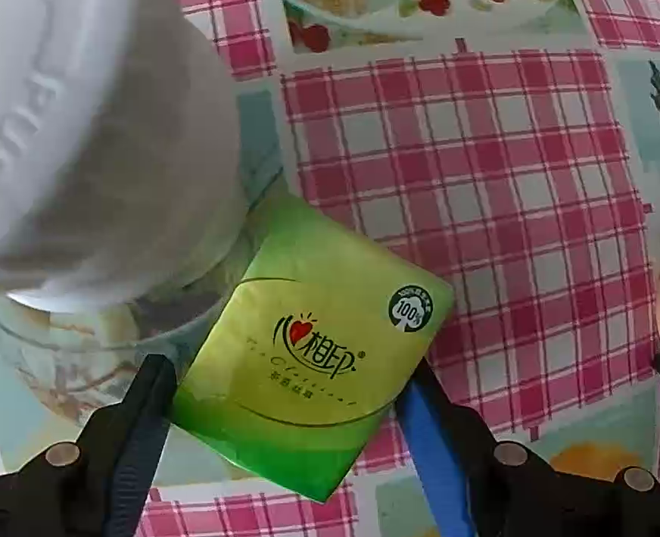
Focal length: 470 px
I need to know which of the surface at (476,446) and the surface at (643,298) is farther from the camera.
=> The surface at (643,298) is deeper.
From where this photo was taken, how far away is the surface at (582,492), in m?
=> The camera is 0.071 m from the surface at (582,492).
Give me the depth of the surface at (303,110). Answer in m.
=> I'd say 0.131 m.
